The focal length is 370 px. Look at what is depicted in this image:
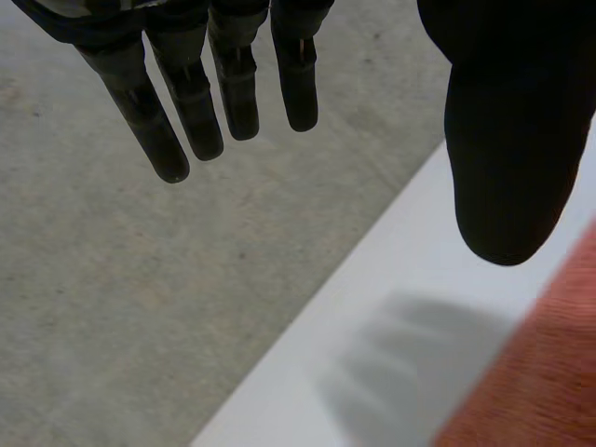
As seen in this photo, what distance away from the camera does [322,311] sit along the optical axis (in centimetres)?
38.5

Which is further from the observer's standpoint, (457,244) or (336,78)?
(336,78)

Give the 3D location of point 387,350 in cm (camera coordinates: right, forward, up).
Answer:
(5.5, 22.7, -7.7)

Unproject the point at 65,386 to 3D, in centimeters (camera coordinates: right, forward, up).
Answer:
(-25.1, 39.0, -17.3)

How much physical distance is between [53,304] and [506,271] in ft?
1.41

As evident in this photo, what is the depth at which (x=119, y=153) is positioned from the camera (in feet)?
1.37

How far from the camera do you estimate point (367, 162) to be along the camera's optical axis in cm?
48.5

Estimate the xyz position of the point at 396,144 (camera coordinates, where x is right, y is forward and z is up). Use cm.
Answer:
(13.2, 49.6, 11.1)

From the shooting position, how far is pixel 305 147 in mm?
467

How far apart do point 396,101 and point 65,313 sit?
48.2 centimetres

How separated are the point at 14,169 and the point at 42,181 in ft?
0.10

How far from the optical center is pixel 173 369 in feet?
1.36

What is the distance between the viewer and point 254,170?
0.45m

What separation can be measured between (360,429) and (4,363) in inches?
15.37

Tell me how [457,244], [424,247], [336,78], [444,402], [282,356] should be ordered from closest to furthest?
[444,402]
[457,244]
[424,247]
[282,356]
[336,78]

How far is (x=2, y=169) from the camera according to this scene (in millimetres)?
390

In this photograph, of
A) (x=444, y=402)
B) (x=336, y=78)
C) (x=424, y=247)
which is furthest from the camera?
(x=336, y=78)

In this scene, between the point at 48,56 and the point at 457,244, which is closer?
the point at 457,244

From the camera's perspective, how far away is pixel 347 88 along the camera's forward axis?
48.6 cm

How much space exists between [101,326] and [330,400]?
0.29m

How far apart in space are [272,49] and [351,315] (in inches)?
13.69

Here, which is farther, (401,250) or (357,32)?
(357,32)

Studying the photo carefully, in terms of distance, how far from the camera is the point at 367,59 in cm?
49.5
